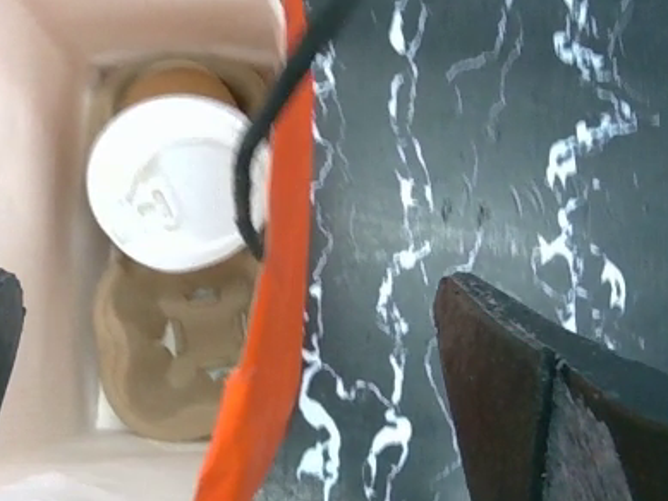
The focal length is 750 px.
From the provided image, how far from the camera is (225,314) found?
1.445 ft

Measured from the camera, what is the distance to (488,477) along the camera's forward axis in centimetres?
12.3

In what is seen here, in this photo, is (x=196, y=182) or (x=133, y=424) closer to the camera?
(x=196, y=182)

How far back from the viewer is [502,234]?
0.45m

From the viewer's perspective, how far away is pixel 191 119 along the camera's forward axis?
0.33 meters

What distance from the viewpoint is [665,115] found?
0.45m

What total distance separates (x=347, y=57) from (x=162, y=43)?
0.12 metres

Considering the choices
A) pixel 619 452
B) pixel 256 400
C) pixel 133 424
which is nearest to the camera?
pixel 619 452

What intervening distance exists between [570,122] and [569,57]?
4.1cm

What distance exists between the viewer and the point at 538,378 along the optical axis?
10.1 cm

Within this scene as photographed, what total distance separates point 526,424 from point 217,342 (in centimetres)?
34.7

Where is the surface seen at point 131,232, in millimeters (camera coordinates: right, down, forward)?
(-97, -9, 346)

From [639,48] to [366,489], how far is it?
30.6 centimetres

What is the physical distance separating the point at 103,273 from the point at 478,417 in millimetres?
347

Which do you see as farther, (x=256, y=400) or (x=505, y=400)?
(x=256, y=400)

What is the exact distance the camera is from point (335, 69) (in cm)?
45.9

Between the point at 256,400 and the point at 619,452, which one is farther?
the point at 256,400

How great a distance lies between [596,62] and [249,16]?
220mm

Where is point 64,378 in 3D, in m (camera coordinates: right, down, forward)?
(-0.146, 0.069, 0.395)

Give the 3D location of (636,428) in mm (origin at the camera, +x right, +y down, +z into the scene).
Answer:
(30, 17, 78)

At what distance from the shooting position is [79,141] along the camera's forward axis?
40.2 cm

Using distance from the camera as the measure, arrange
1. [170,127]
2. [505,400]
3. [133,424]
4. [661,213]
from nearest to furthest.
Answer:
[505,400], [170,127], [133,424], [661,213]

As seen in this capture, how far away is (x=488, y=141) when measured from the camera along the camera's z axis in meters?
0.45
